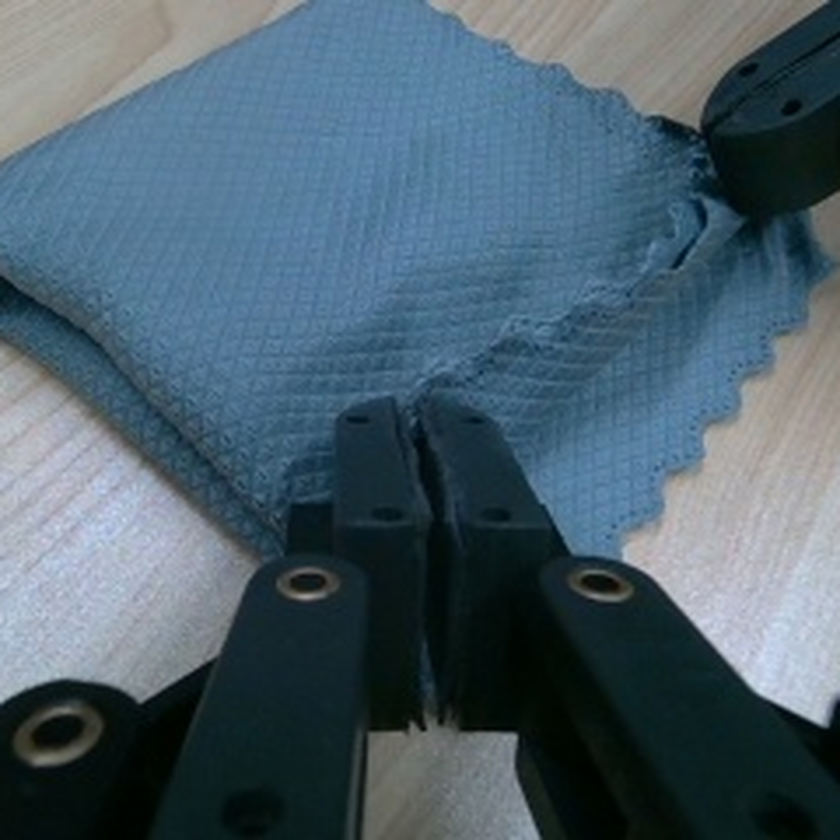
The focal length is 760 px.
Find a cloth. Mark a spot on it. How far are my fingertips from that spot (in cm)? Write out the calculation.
Where the fingertips would meet: at (397, 471), depth ≈ 11.4 cm
Cloth: at (365, 215), depth ≈ 13.2 cm
Forward = object depth − fingertip depth = 13.2 − 11.4 = 1.8 cm
Right of the fingertips ≈ -0.4 cm
Down from the fingertips ≈ -4.3 cm
Straight-line distance = √(forward² + right² + down²) = √(1.8² + (-0.4)² + (-4.3)²) = 4.7 cm
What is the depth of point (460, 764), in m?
0.101
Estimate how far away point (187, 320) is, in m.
0.106
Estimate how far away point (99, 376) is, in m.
0.113
